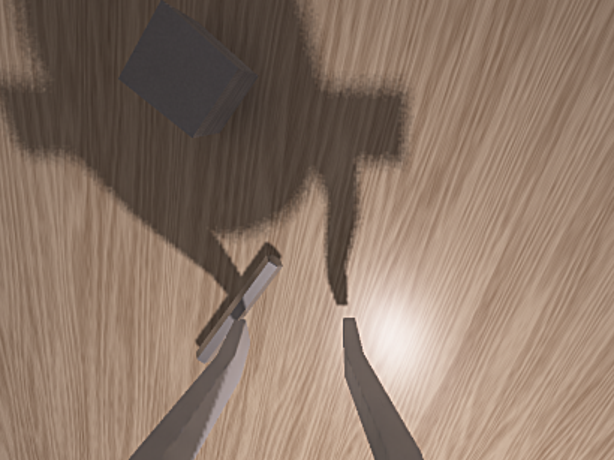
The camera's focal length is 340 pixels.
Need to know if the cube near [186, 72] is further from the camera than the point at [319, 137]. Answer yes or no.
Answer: No
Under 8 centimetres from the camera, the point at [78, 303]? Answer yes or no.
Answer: No
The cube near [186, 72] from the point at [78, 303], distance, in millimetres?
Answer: Looks like 134 millimetres.
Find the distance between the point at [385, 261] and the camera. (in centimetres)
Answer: Approximately 15.5 centimetres.
